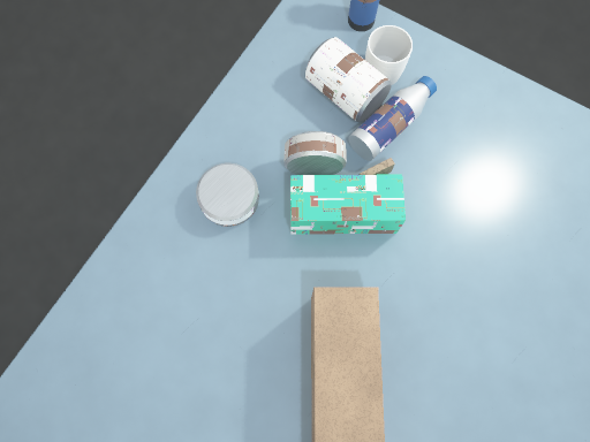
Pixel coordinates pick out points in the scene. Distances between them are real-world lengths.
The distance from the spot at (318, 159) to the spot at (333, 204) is 6.4 centimetres.
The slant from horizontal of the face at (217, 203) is 0°.
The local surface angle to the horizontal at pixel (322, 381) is 0°.
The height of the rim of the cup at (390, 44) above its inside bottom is 6.6 centimetres.
